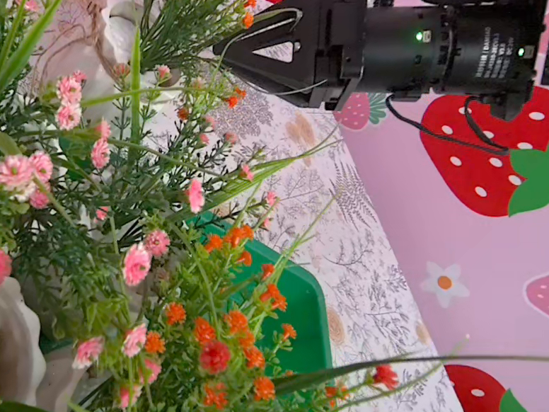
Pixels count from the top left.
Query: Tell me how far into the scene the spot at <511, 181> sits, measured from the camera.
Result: About 30.1in
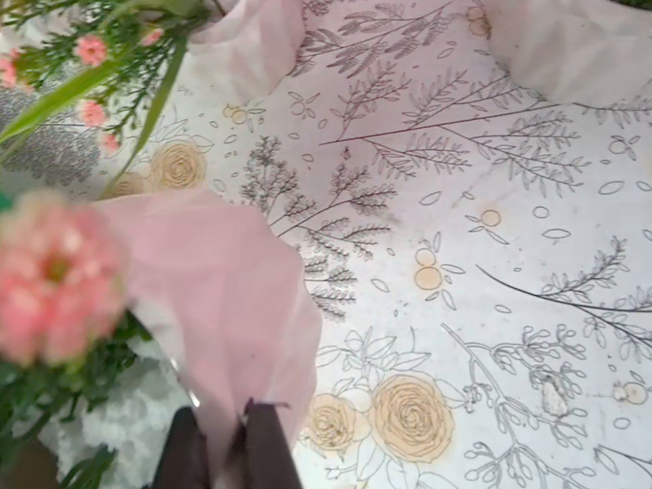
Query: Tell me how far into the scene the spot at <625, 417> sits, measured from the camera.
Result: About 10.5in
